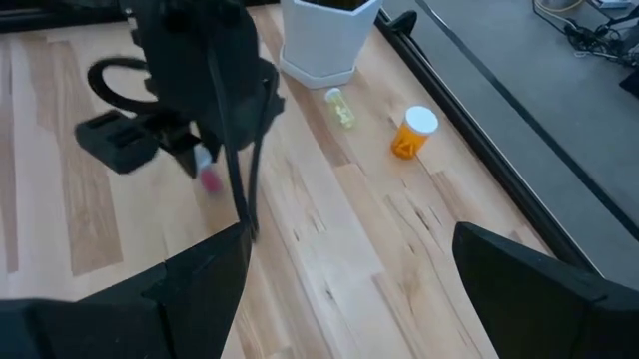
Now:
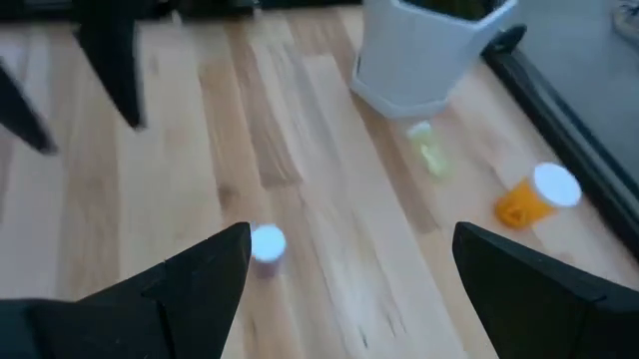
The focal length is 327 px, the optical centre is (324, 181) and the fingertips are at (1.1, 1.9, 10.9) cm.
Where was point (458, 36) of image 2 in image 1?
[344, 22]
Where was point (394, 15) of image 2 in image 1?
[300, 10]
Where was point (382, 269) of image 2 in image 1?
[308, 193]
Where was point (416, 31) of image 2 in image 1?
[317, 20]
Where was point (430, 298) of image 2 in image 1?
[344, 208]
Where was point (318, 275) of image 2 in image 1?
[262, 200]
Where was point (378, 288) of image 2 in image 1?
[306, 205]
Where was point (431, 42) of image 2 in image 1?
[327, 27]
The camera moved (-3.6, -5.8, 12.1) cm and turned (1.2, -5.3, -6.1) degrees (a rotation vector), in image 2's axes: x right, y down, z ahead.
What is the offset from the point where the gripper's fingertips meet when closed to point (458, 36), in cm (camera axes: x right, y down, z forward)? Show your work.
Same point in image 1: (344, 22)
Lens distortion: small
Without the rotation = (344, 22) rotated by (-1.2, 5.3, 6.1) degrees = (391, 33)
Shift in x = 391 - 458 = -67 px
Pixels from centre = 391 - 324 = 67 px
Depth = (focal length × move right - pixels from centre × move ahead) / shift = (327 × (-3.6) - 67 × 12.1) / (-67) = (-1177.2 - 810.7) / (-67) = -1987.9 / (-67) = 29.7 cm
Right of the camera ≈ 12.3 cm
Down from the camera ≈ -13.3 cm
From the fingertips = (right, down, depth) - fingertips = (12.3, -13.3, 29.7) - (1.1, 1.9, 10.9) = (11.2, -15.2, 18.8) cm
Is that point where the fingertips would close? no
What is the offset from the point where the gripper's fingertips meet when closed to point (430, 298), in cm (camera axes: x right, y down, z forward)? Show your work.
Same point in image 1: (344, 208)
Lens distortion: small
Without the rotation = (344, 208) rotated by (-1.2, 5.3, 6.1) degrees = (371, 219)
Shift in y = 219 - 298 = -79 px
Pixels from centre = 219 - 181 = 38 px
Depth = (focal length × move down - pixels from centre × move ahead) / shift = (327 × (-5.8) - 38 × 12.1) / (-79) = (-1896.6 - 459.8) / (-79) = -2356.4 / (-79) = 29.8 cm
Right of the camera ≈ 9.8 cm
Down from the camera ≈ 10.9 cm
From the fingertips = (right, down, depth) - fingertips = (9.8, 10.9, 29.8) - (1.1, 1.9, 10.9) = (8.7, 9.0, 18.9) cm
Is that point where the fingertips would close? no
